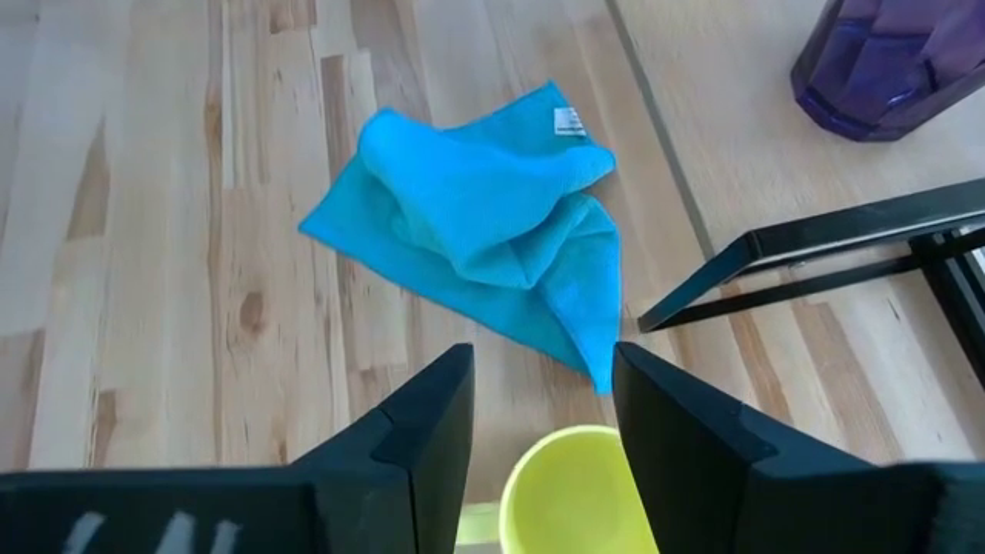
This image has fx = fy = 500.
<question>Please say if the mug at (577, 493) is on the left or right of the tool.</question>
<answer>right</answer>
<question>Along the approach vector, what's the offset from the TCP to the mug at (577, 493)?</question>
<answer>0.12 m</answer>
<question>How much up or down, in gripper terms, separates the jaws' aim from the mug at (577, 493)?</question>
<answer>0.15 m down</answer>
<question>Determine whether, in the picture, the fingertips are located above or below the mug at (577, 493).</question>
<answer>above</answer>
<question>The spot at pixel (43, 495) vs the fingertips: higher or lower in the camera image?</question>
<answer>lower</answer>
